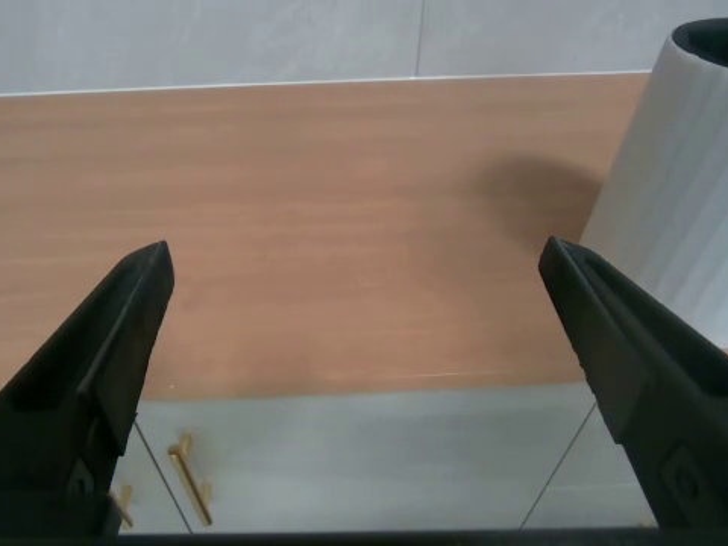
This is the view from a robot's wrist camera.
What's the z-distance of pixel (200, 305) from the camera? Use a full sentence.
In this image, the depth of pixel (200, 305) is roughly 401 millimeters.
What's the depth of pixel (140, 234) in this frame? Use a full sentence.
Along the camera's viewing axis, pixel (140, 234) is 468 millimeters out.
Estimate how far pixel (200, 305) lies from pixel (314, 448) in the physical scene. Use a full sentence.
Pixel (314, 448) and pixel (200, 305) are 154 millimeters apart.
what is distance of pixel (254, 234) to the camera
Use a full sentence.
Pixel (254, 234) sits 475 millimeters from the camera.
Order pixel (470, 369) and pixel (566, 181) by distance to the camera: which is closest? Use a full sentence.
For pixel (470, 369) versus pixel (566, 181), closer to the camera is pixel (470, 369).
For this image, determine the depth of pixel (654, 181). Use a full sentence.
From the viewpoint of this photo, pixel (654, 181) is 358 millimeters away.
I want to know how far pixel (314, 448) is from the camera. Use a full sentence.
The range from the camera to pixel (314, 448) is 412 millimeters.
